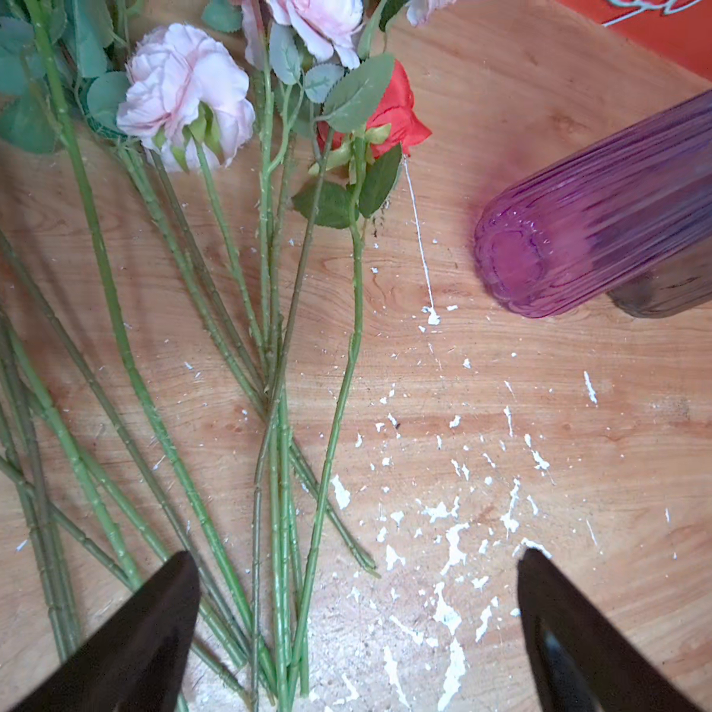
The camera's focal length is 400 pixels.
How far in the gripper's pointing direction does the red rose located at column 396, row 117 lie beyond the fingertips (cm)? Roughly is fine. 25 cm.
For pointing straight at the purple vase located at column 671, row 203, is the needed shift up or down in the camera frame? Up.
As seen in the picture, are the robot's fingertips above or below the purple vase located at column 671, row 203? Below.
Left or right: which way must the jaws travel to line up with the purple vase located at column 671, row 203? Right.
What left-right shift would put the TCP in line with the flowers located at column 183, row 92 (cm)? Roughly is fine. Left: 9 cm.
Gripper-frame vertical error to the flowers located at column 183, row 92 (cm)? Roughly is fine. Up: 10 cm.
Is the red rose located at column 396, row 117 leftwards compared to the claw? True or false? False.
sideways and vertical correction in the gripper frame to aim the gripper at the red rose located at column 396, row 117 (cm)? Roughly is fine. Right: 3 cm, up: 9 cm.
